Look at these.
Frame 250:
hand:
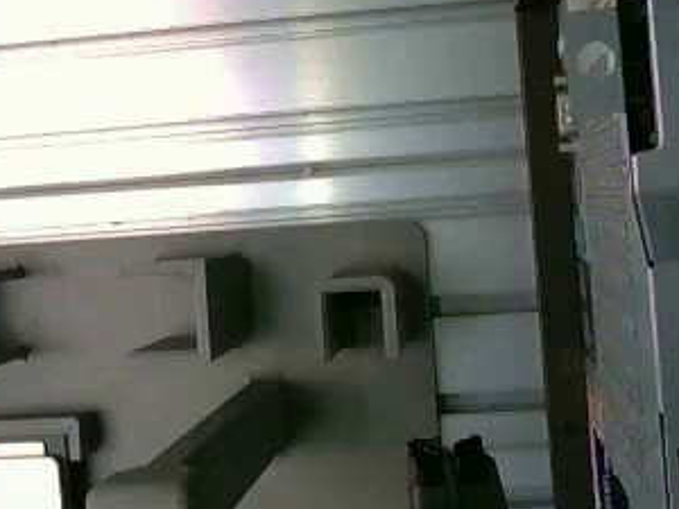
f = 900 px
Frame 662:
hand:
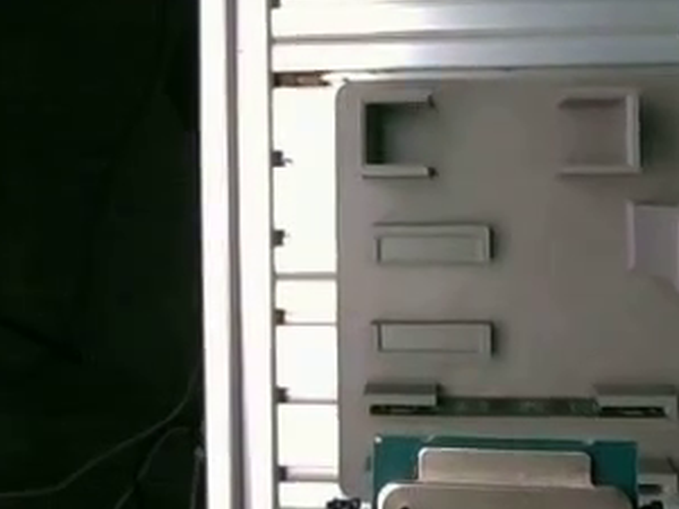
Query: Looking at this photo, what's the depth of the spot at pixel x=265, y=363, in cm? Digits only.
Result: 46.2
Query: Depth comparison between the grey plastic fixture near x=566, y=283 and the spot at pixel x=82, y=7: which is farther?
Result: spot at pixel x=82, y=7
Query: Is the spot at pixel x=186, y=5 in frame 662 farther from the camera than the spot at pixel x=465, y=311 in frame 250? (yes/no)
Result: Yes
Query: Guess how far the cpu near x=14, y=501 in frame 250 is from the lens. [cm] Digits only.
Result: 38.0
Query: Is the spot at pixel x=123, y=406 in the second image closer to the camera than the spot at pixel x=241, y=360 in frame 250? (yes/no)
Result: No
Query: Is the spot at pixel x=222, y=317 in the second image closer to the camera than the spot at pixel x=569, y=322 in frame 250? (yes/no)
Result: No
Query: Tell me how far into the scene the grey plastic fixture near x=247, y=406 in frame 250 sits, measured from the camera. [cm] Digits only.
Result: 33.1
